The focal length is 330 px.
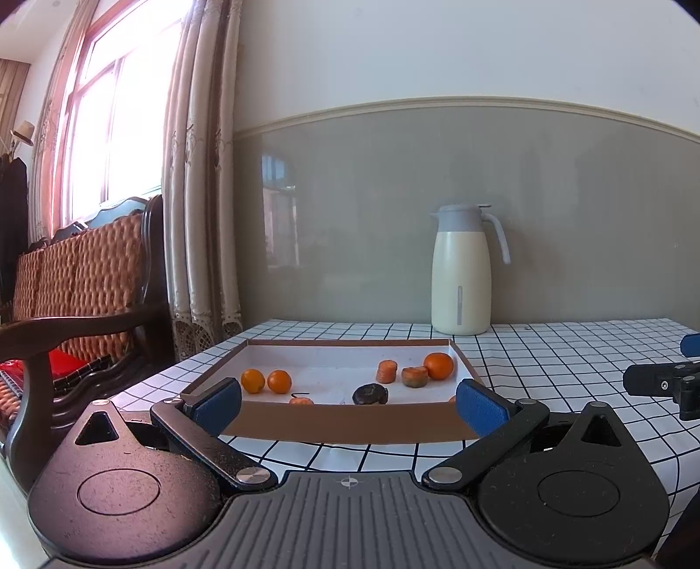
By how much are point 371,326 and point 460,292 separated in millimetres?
230

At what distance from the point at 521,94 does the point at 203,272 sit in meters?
0.96

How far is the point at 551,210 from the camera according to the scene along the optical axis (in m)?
0.67

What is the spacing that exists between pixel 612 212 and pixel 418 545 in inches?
36.10

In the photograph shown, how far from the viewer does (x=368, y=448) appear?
0.992 ft

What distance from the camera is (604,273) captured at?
649 millimetres

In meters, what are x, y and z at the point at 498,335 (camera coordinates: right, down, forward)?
(0.311, 0.069, 0.638)

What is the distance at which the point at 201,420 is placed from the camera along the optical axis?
0.10 metres

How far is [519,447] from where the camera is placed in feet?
0.24

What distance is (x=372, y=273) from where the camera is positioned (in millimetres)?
811

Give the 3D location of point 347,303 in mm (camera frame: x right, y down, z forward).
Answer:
(-8, 2, 840)

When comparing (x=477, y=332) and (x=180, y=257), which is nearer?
(x=477, y=332)

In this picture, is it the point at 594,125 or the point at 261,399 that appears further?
the point at 594,125

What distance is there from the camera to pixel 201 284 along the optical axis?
792mm

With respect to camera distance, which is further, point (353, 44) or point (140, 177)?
point (140, 177)

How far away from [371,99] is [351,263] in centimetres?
44.6

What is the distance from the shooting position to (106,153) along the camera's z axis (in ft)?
3.73

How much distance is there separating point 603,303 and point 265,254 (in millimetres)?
926

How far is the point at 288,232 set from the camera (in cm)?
85.4

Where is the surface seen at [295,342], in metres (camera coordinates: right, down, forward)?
(-0.087, 0.064, 0.518)

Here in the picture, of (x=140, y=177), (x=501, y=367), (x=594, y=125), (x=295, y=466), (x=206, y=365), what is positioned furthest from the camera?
(x=140, y=177)

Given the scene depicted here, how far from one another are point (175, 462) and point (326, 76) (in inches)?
38.26

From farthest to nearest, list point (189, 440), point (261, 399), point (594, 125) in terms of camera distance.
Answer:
point (594, 125), point (261, 399), point (189, 440)
